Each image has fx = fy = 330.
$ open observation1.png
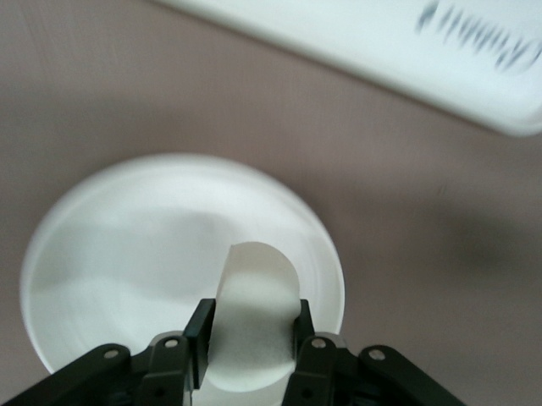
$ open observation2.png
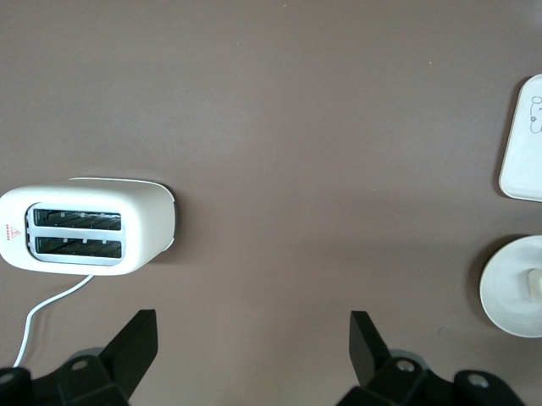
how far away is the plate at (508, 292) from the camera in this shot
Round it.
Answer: roughly 25 inches
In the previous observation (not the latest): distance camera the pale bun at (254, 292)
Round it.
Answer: roughly 5 inches
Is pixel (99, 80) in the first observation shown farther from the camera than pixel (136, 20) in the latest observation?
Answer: no
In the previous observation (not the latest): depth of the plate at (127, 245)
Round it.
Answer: roughly 8 inches
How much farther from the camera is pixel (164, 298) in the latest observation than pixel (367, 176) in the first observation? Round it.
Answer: 17 inches
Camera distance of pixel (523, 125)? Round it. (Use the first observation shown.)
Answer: roughly 8 inches
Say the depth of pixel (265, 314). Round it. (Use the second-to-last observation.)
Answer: roughly 5 inches
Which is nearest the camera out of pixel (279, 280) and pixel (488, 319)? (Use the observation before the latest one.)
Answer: pixel (279, 280)
